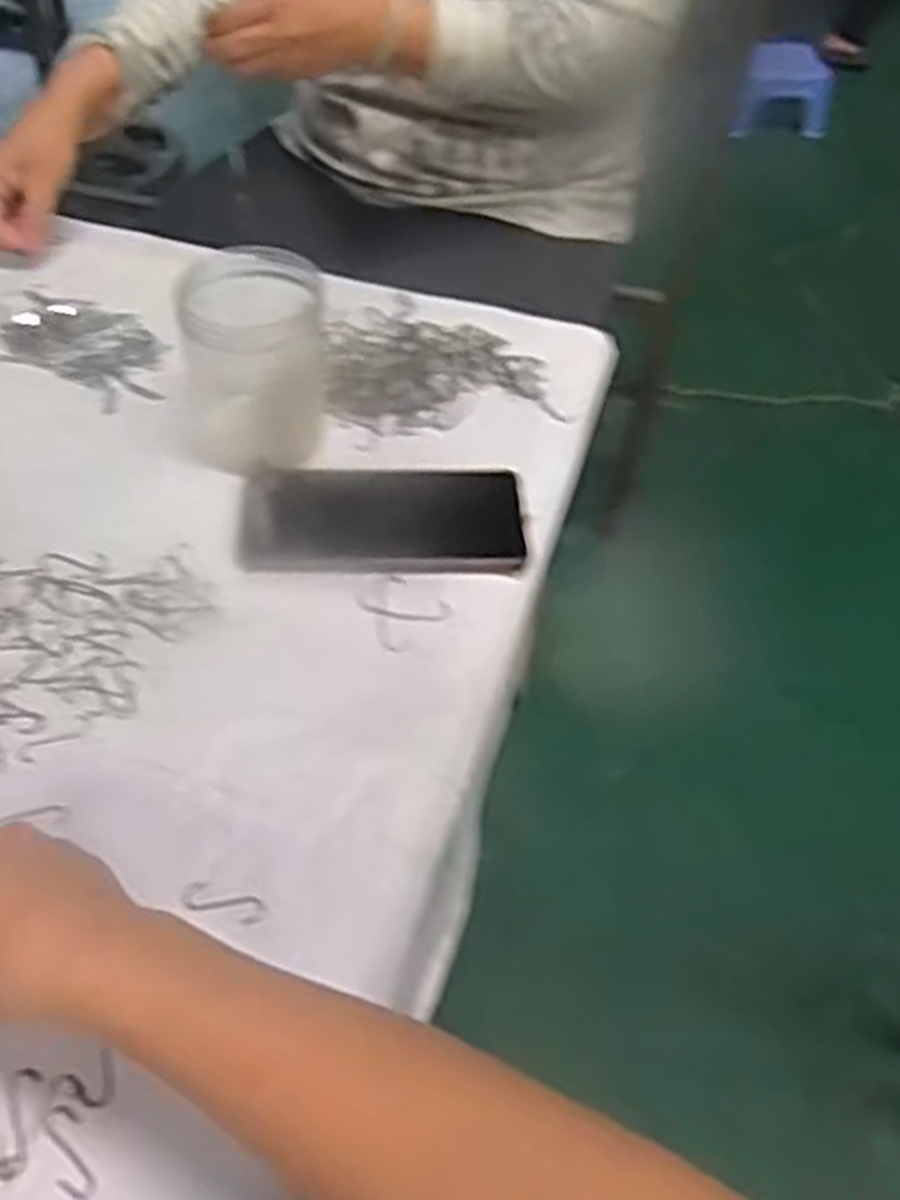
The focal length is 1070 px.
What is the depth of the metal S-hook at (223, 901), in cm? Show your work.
Edges: (180, 895), (265, 916)
Real size ≈ 3.9 cm
Size in the image = √((265 - 180)² + (916 - 895)²) = 88 px
Depth = focal length · real size / size in the image = 1070 · 3.9 / 88 = 47.4 cm
